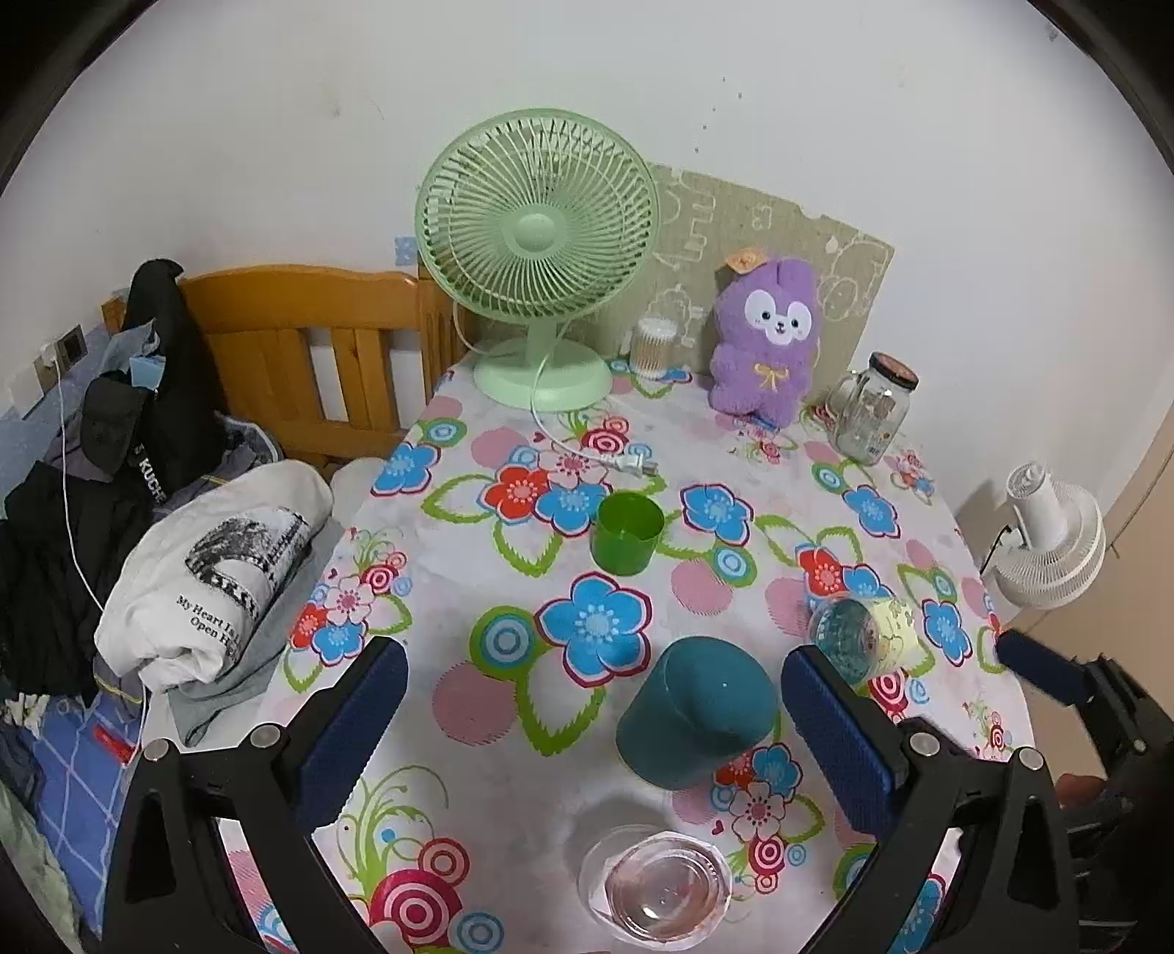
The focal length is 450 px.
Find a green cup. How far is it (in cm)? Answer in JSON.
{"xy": [629, 544], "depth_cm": 32.9}
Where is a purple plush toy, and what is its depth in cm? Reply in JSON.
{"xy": [768, 316], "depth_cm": 48.1}
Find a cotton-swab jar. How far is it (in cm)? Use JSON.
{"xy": [654, 336], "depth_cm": 54.5}
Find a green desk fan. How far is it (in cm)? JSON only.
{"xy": [536, 210], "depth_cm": 30.6}
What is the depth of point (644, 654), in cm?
31.0
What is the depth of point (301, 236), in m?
0.486
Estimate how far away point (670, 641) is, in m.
0.319
